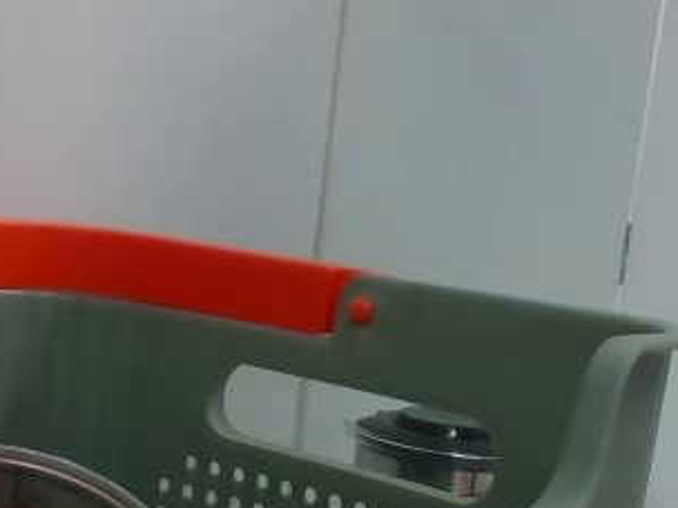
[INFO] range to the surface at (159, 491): 46.6 cm.
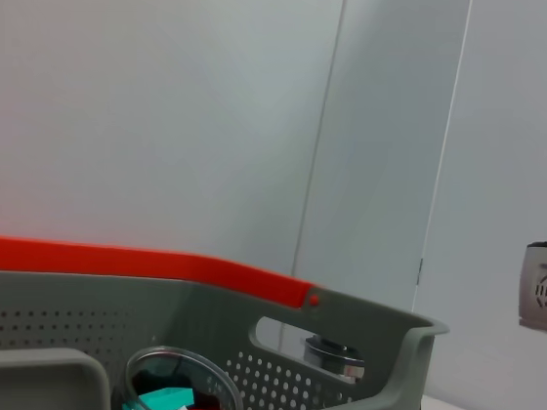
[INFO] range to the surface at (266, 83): 61.8 cm.
